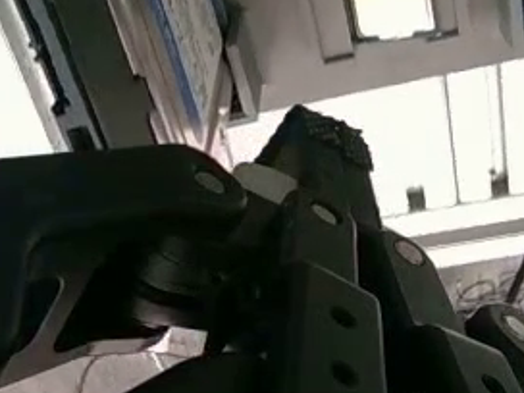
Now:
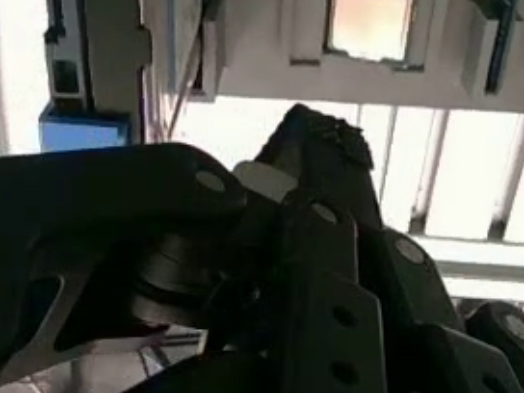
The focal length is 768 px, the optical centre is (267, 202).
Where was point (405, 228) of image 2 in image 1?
[488, 192]
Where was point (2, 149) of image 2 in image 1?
hidden
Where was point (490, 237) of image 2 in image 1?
out of view
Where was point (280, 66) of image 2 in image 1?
[316, 68]
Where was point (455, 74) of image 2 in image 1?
[492, 27]
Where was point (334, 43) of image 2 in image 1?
[362, 31]
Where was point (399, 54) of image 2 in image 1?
[430, 24]
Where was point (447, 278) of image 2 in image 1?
out of view
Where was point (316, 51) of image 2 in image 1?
[347, 43]
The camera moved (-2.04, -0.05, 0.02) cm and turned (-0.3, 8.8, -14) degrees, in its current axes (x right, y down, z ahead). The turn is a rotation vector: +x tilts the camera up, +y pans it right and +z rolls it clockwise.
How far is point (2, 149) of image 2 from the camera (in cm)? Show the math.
In image 1: hidden, so can't triangulate
Depth ≈ 36.5 cm
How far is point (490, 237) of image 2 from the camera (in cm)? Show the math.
In image 1: out of view, so can't triangulate
Depth ≈ 38.4 cm
